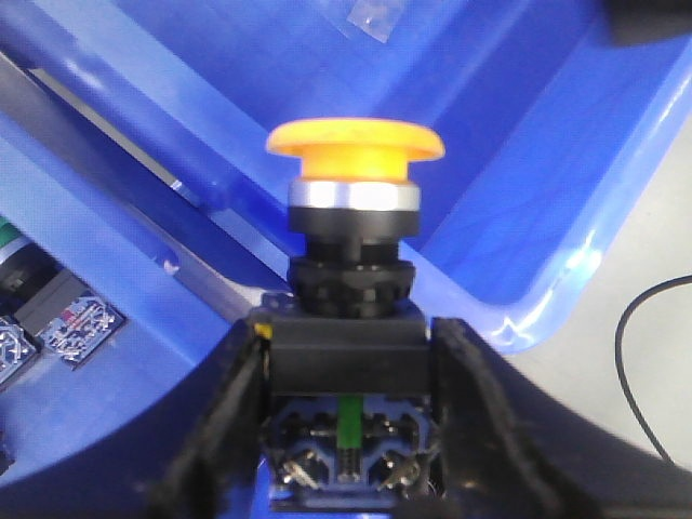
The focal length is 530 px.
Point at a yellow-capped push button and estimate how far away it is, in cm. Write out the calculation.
Location: (344, 150)
Endpoints: (267, 147), (443, 151)
Size in the image = sqrt((443 - 267)^2 + (151 - 147)^2) = 176 px
Physical size: about 3.8 cm
Depth = focal length * physical size / size in the image = 530 * 3.8 / 176 = 11.4 cm
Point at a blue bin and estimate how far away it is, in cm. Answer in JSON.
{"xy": [556, 121], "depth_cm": 29.8}
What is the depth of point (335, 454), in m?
0.109
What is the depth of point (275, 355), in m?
0.105
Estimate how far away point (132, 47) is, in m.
0.157
